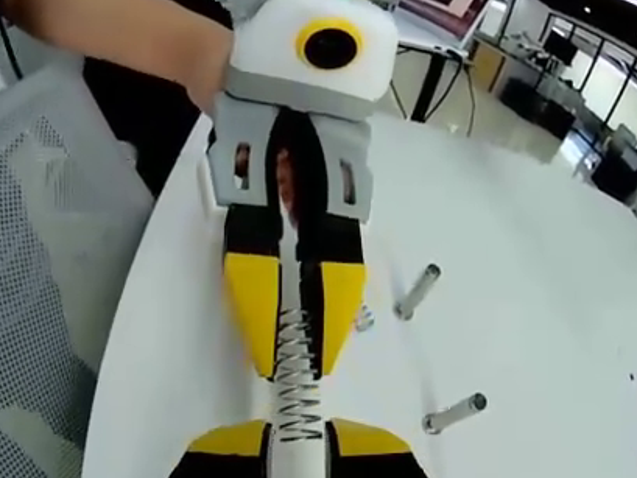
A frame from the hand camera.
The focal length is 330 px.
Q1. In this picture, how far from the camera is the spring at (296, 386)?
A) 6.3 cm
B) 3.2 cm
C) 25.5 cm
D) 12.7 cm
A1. D

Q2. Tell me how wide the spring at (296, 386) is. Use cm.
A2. 1.5 cm.

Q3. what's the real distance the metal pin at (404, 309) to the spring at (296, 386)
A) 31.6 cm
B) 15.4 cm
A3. B

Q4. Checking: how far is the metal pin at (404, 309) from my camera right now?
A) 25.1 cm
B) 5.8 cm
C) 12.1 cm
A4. A

